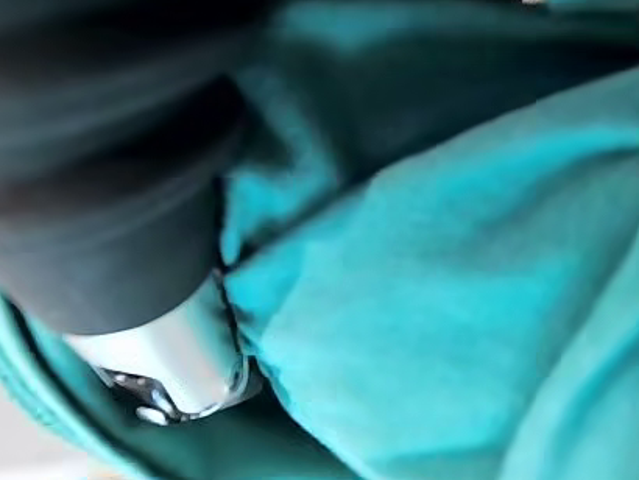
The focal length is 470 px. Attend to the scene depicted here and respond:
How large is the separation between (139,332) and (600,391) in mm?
87

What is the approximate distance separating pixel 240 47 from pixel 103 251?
0.043 meters

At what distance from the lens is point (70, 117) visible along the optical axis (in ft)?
0.218

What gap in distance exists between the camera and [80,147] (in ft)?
0.238

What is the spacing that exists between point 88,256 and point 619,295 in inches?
3.46

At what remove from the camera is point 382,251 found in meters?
0.079

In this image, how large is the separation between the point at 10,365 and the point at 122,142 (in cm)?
8.0

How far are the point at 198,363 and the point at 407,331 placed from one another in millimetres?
50

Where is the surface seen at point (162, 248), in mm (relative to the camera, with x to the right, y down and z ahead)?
(-30, 2, 91)

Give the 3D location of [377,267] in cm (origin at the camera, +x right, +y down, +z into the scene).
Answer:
(1.0, 0.5, 7.9)

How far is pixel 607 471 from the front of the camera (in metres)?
0.072

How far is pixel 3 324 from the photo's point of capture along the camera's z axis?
10.9cm

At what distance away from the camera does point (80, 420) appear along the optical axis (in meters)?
0.111

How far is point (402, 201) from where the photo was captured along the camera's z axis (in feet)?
0.251

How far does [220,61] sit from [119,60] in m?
0.017

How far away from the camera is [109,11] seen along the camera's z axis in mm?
64

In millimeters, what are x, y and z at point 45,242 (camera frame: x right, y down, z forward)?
(-46, 0, 80)

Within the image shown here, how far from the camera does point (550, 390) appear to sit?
0.075m
